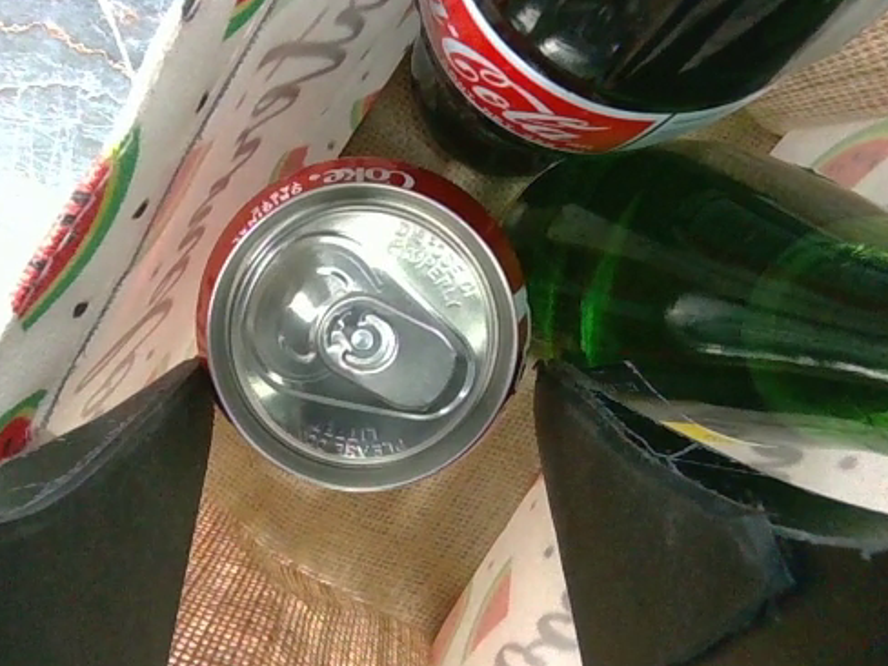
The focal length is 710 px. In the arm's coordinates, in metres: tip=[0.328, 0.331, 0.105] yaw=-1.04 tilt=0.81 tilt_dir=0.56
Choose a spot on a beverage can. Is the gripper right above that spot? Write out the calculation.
Beverage can: at (364, 317)
Going straight down, the gripper lands at: (373, 382)
Error right in the picture ≈ -0.001 m
Error up in the picture ≈ 0.016 m
Picture right, in the arm's axes = (cos(yaw), sin(yaw)) = (cos(-1.04), sin(-1.04)) = (0.506, -0.862)
Picture up, in the arm's axes = (-sin(yaw), cos(yaw)) = (0.862, 0.506)
Move = error right × picture right + error up × picture up = -0.001 × (0.506, -0.862) + 0.016 × (0.862, 0.506) = (0.013, 0.009) m
New position = tip + move = (0.328, 0.331) + (0.013, 0.009) = (0.341, 0.340) m
Distance to move = √(0.013² + 0.009²) = 0.016 m
Lined up (within 0.02 m)? 0.016 < 0.02, so yes
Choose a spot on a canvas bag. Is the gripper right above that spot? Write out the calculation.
Canvas bag: at (319, 592)
Going straight down, the gripper lands at: (373, 382)
Error right in the picture ≈ -0.020 m
Error up in the picture ≈ -0.086 m
Picture right, in the arm's axes = (cos(yaw), sin(yaw)) = (cos(-1.04), sin(-1.04)) = (0.506, -0.862)
Picture up, in the arm's axes = (-sin(yaw), cos(yaw)) = (0.862, 0.506)
Move = error right × picture right + error up × picture up = -0.020 × (0.506, -0.862) + (-0.086) × (0.862, 0.506) = (-0.084, -0.026) m
New position = tip + move = (0.328, 0.331) + (-0.084, -0.026) = (0.244, 0.305) m
Distance to move = √((-0.084)² + (-0.026)²) = 0.088 m
Lined up (within 0.02 m)? 0.088 ≥ 0.02, so no
